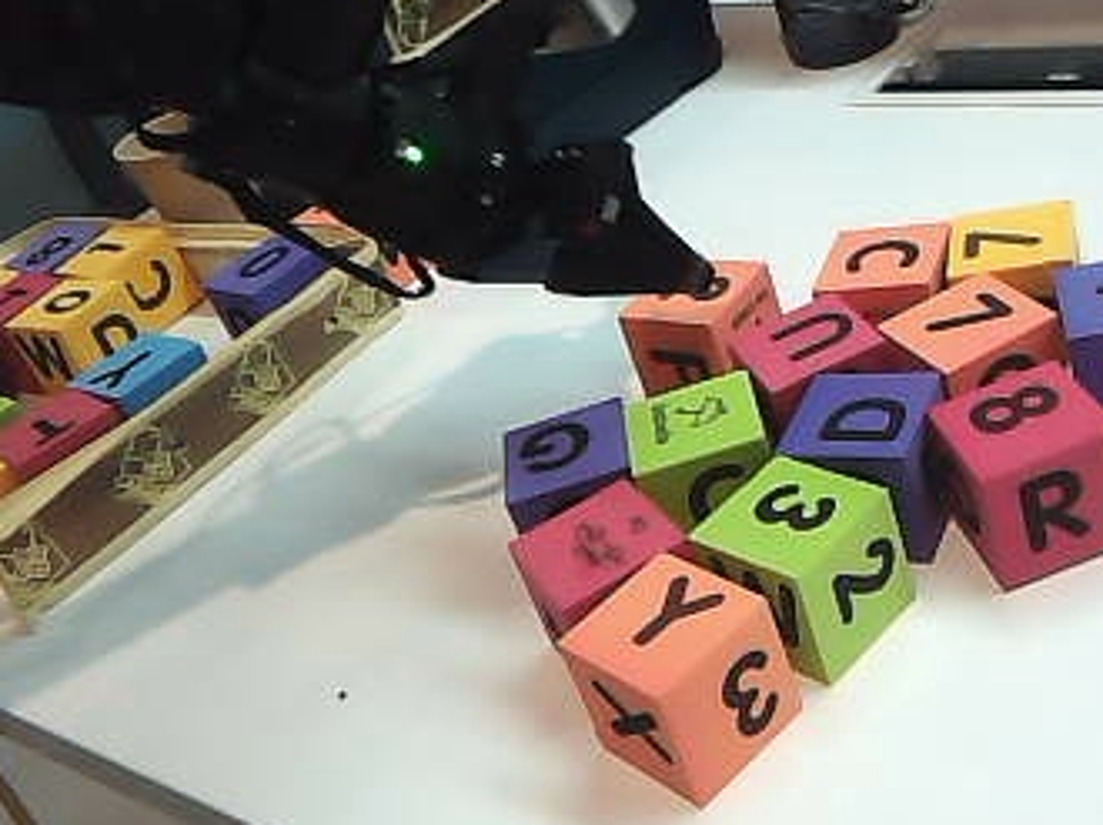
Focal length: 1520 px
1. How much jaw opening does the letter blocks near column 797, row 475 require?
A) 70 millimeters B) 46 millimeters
A
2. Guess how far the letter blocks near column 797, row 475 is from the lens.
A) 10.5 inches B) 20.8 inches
B
